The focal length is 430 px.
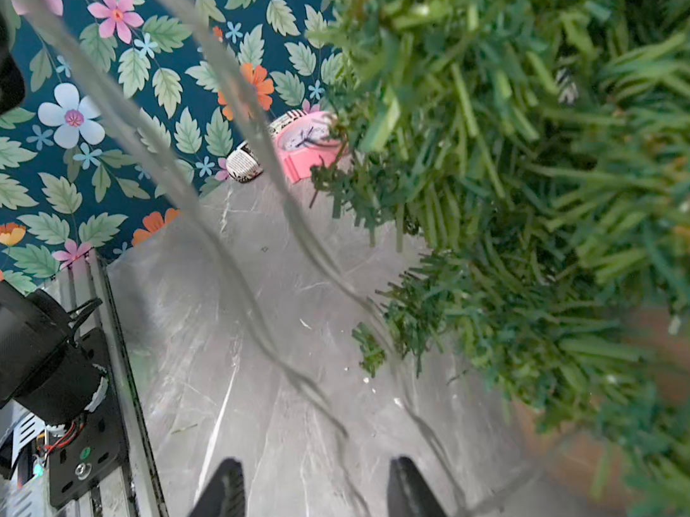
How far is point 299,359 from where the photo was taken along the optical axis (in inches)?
15.55

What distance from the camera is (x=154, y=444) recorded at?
383mm

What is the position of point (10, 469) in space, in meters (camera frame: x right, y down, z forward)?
(-0.341, 0.201, 0.408)

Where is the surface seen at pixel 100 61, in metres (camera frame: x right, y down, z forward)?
(-0.361, -0.272, 0.581)

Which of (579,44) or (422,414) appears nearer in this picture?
(579,44)

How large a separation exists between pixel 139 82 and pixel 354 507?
62.0 centimetres

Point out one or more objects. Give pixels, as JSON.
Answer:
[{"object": "string light", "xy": [307, 395]}]

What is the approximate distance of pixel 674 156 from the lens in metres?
0.08

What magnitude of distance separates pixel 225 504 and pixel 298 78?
30.57 inches

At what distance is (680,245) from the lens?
0.08 m

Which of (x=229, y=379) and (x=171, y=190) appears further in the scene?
(x=171, y=190)

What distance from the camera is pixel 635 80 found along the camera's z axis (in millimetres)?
88

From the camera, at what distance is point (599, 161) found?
9.2cm

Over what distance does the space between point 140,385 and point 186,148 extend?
1.335ft

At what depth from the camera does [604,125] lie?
90mm

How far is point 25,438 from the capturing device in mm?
431

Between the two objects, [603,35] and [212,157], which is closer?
[603,35]

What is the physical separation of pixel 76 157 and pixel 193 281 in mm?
291
